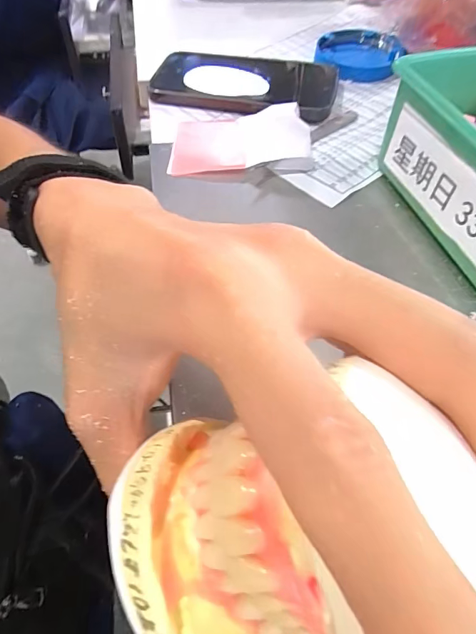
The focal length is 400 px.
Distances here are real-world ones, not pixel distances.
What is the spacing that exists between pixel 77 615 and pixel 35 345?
1.04 meters

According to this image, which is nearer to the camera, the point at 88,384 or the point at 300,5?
the point at 88,384

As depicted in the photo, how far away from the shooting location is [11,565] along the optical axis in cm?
28.6

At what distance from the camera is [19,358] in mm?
1203

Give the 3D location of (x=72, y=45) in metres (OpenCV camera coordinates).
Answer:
(-0.322, -0.516, 0.726)

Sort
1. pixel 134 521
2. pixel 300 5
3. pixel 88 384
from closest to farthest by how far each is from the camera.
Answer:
pixel 134 521
pixel 88 384
pixel 300 5

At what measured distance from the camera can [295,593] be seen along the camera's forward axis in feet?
0.25

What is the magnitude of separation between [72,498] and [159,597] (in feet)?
0.98

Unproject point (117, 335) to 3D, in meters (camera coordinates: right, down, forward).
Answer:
(-0.033, 0.005, 0.103)

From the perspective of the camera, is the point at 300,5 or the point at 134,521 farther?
the point at 300,5

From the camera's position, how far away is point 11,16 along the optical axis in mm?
750

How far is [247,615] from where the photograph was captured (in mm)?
84

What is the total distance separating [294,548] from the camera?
0.246ft

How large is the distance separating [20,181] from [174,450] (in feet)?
0.42

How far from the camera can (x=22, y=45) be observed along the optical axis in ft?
2.59

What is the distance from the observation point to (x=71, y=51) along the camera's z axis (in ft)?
2.43

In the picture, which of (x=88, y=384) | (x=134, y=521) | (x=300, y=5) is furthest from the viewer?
(x=300, y=5)

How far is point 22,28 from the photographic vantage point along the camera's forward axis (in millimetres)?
767

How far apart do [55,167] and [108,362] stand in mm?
98

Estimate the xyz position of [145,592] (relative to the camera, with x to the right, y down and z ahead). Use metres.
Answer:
(-0.020, 0.058, 0.082)

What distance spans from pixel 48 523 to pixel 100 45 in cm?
81.5
